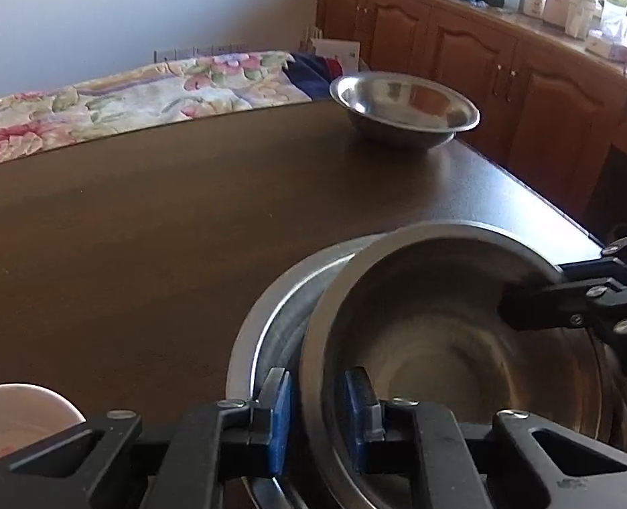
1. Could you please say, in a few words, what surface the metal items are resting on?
A dark brown table
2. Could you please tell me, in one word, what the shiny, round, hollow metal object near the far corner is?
Bowl
3. How much distance separates the camera from the steel bowl near [451, 337] in meters?
0.19
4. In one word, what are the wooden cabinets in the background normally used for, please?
Storage
